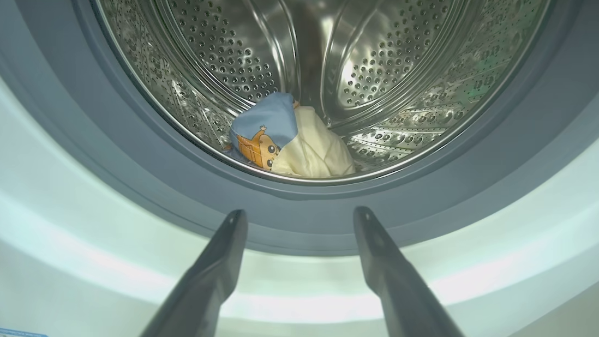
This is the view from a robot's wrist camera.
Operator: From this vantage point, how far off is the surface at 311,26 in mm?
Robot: 392 millimetres
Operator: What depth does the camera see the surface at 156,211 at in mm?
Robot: 170 millimetres
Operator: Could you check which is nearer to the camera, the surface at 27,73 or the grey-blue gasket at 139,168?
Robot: The surface at 27,73
